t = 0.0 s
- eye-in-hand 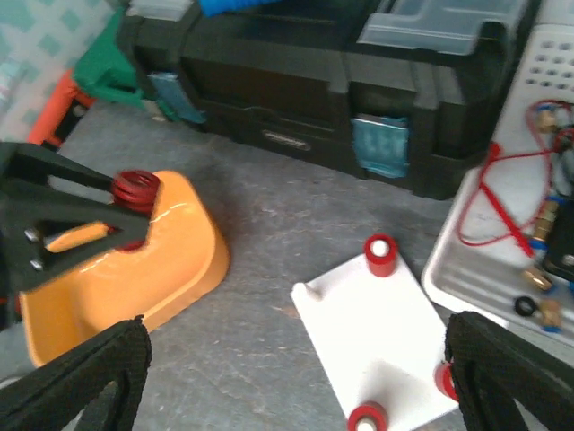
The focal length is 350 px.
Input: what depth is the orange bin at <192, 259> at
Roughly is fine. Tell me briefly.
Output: It's roughly 17 inches from the lens.
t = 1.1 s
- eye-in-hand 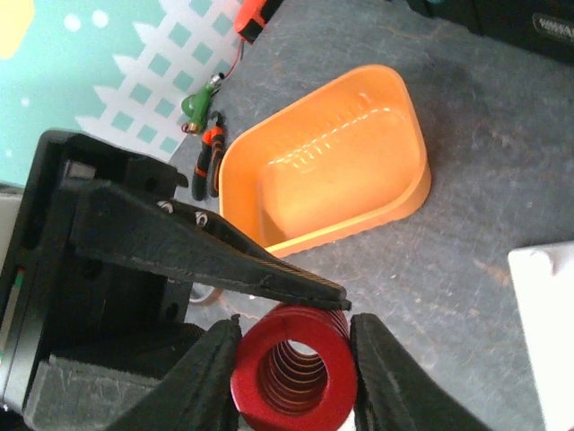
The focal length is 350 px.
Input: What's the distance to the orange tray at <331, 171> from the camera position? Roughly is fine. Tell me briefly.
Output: Around 17 inches.
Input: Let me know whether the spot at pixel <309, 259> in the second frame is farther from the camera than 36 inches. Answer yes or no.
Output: No.
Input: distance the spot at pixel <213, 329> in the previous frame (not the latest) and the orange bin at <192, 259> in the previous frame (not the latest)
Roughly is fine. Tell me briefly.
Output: Around 4 inches, point to point.
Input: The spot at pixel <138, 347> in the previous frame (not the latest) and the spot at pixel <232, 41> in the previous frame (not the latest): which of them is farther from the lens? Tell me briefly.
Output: Farther: the spot at pixel <232, 41> in the previous frame (not the latest)
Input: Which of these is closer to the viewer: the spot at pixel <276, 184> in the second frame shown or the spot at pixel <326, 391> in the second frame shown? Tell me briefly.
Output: The spot at pixel <326, 391> in the second frame shown is nearer the lens.
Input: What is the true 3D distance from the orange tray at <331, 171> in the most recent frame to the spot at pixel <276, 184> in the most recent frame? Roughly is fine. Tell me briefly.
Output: About 3 inches apart.
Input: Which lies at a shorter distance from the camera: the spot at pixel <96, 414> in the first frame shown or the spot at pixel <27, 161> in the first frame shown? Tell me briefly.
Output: It's the spot at pixel <96, 414> in the first frame shown.
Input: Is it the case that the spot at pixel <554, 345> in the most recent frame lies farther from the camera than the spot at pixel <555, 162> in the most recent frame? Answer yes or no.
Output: No.
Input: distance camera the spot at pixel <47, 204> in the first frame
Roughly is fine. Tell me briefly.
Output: Depth: 7 inches.
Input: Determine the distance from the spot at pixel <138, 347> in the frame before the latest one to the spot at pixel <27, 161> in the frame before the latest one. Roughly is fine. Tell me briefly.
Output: Roughly 7 inches in a straight line.
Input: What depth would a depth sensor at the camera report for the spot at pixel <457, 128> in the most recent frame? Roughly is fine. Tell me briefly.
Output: That's 14 inches.
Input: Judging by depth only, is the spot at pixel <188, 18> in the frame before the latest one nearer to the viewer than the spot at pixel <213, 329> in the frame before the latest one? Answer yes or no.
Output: Yes.
